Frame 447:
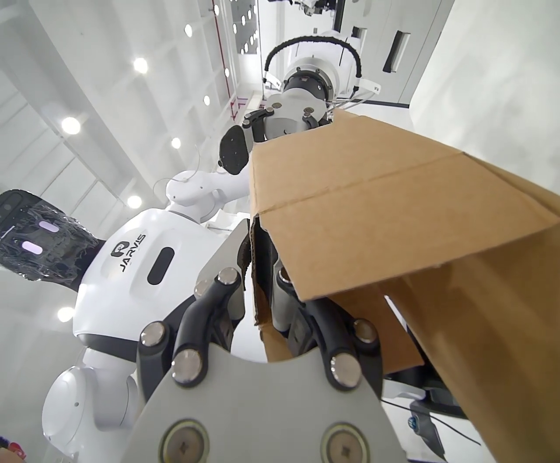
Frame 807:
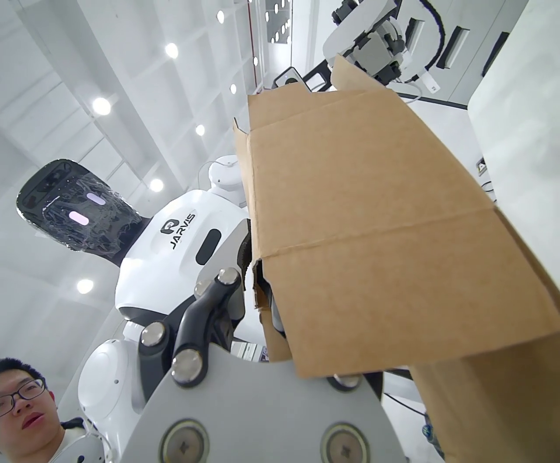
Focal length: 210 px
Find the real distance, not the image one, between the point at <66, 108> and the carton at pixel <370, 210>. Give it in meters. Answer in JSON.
{"result_m": 4.06}

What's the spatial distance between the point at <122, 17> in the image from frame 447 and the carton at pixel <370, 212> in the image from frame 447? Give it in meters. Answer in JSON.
{"result_m": 5.39}

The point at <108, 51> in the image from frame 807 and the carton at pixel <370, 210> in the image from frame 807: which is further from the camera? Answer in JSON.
{"result": "point at <108, 51> in the image from frame 807"}

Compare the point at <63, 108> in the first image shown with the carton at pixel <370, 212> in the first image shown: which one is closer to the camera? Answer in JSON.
{"result": "carton at pixel <370, 212> in the first image shown"}

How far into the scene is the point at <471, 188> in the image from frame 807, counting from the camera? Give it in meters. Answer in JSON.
{"result_m": 0.06}

